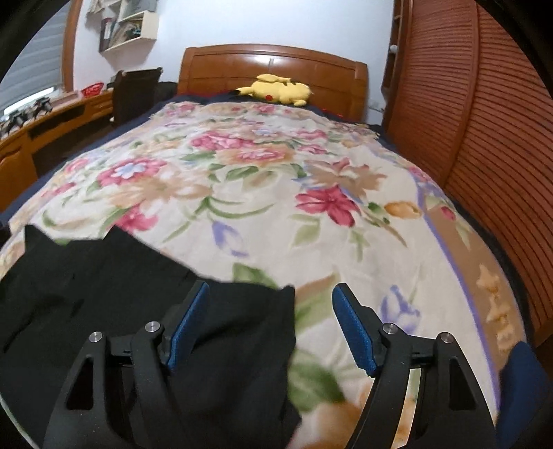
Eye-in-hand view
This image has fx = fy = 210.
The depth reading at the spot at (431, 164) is 69.7 centimetres.
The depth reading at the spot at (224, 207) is 38.3 centimetres.
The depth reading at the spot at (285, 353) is 18.0 centimetres.
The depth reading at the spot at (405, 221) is 37.9 centimetres.
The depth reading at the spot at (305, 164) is 58.3 centimetres.
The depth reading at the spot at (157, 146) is 61.9 centimetres.
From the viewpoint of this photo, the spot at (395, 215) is 39.8 centimetres away.
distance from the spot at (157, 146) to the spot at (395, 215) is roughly 73.5 centimetres
